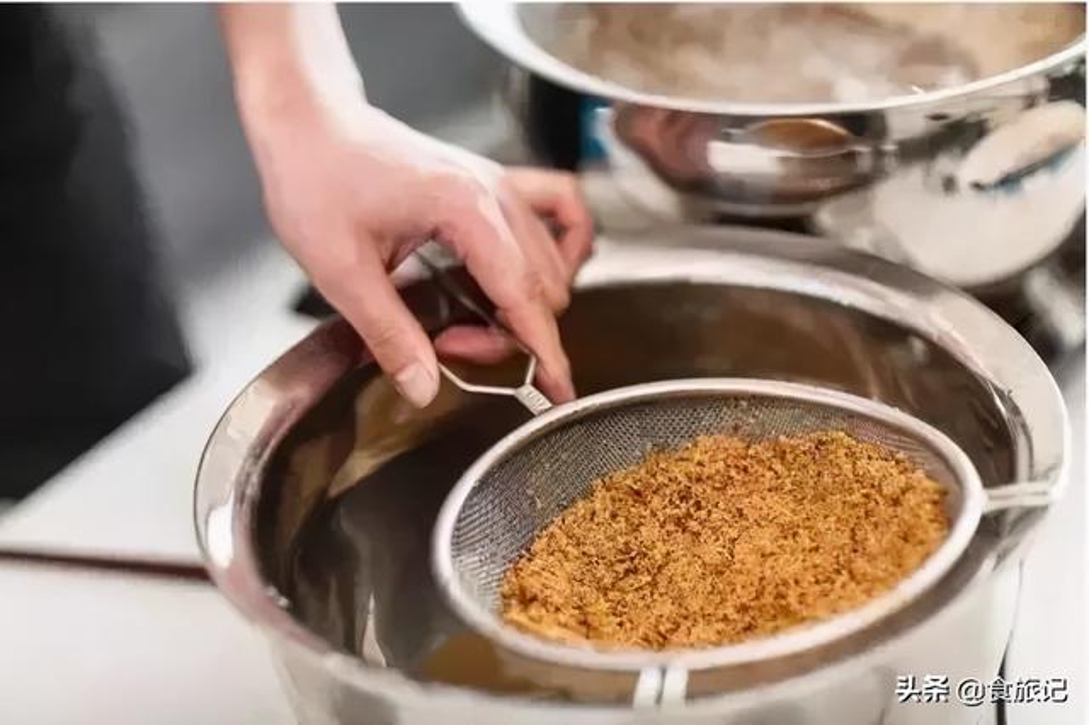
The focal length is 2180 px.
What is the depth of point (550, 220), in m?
0.958
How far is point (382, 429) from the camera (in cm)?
92.1
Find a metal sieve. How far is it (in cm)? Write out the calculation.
Position in the image: (628, 438)
Opposite edges: (439, 519), (1047, 484)
Size in the image = sqrt((1047 - 439)^2 + (519 - 484)^2) = 609 px
Actual size: about 24.3 cm
Depth = focal length * actual size / size in the image = 2180 * 24.3 / 609 = 87.0 cm
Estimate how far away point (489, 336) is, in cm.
92.8
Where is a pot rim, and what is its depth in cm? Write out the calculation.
Position in the image: (344, 349)
Opposite edges: (201, 533), (1045, 370)
Size in the image = sqrt((1045 - 201)^2 + (533 - 370)^2) = 860 px
Actual size: about 32.8 cm
Depth = focal length * actual size / size in the image = 2180 * 32.8 / 860 = 83.1 cm
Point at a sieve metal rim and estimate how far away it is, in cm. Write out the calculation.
Position in the image: (739, 649)
Opposite edges: (433, 562), (984, 501)
Size in the image = sqrt((984 - 433)^2 + (562 - 501)^2) = 554 px
Actual size: about 20.0 cm
Depth = focal length * actual size / size in the image = 2180 * 20.0 / 554 = 78.7 cm
